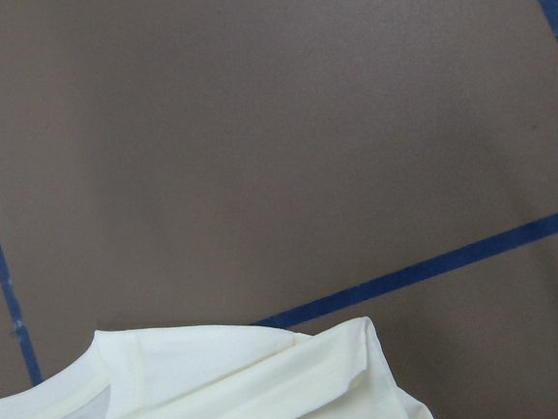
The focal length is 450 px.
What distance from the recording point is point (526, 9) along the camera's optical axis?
25.0 cm

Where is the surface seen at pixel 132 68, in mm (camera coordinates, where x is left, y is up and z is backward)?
(103, 99, -310)

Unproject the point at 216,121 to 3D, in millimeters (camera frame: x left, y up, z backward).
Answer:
(42, 58, -294)

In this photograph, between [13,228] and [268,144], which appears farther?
[13,228]

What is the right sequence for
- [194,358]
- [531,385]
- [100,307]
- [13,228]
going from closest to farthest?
[531,385]
[194,358]
[100,307]
[13,228]

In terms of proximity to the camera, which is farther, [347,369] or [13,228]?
[13,228]

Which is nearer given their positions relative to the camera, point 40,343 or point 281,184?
point 281,184

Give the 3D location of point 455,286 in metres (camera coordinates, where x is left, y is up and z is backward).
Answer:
(-0.099, -0.044, -0.254)

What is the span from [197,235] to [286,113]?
0.098m

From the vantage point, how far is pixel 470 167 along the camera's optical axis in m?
0.254

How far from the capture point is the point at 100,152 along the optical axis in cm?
31.5

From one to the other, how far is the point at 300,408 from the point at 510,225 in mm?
159

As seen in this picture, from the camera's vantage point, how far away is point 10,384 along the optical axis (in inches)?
12.68

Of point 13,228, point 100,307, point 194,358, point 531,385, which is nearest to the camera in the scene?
point 531,385

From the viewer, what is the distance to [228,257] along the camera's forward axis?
28.8 cm

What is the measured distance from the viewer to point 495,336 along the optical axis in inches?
9.77

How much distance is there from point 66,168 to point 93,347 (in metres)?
0.128

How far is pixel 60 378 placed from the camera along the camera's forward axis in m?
0.305

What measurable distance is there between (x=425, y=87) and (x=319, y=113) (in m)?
0.064

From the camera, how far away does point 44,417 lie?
12.10 inches

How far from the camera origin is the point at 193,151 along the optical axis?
0.974 feet

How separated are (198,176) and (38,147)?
131mm

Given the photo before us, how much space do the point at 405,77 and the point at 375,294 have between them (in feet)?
0.424
